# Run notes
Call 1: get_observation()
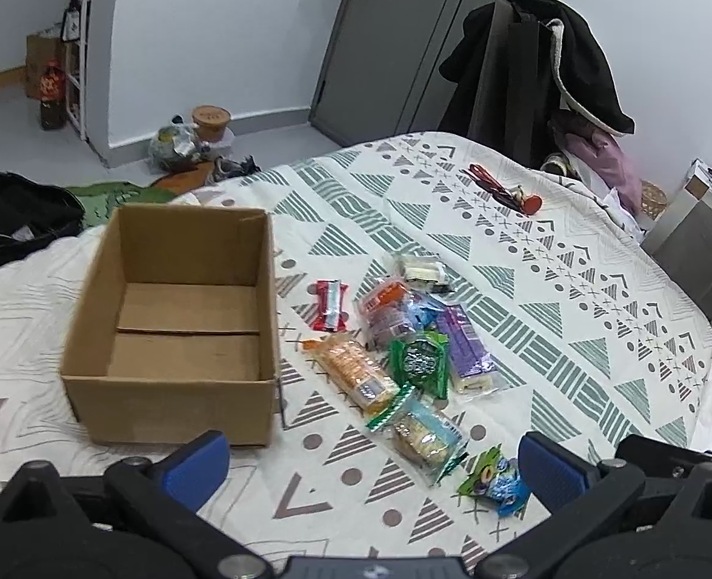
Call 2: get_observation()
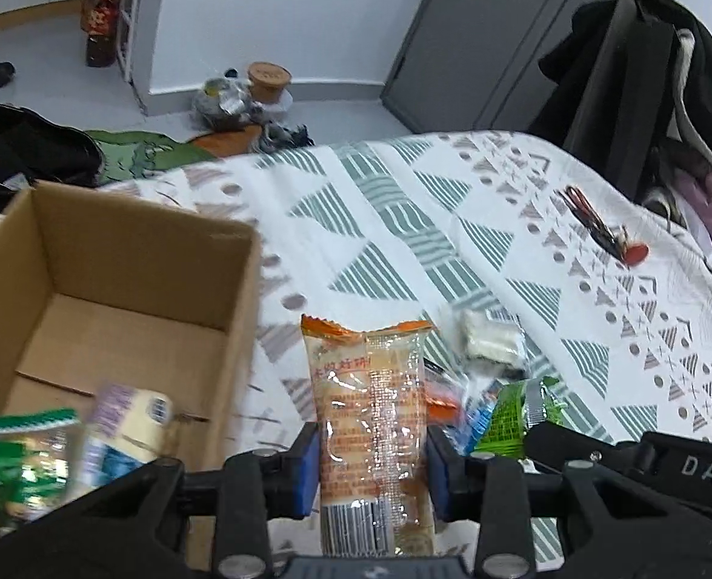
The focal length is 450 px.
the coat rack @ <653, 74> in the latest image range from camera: 21.6 inches
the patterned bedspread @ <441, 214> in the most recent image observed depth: 17.7 inches
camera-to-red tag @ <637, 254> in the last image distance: 20.5 inches
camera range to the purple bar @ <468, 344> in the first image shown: 17.0 inches
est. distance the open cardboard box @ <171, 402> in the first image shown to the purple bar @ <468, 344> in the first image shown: 11.1 inches
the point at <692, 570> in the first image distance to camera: 1.7 inches
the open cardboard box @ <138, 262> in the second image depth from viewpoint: 9.7 inches
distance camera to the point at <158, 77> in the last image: 43.3 inches
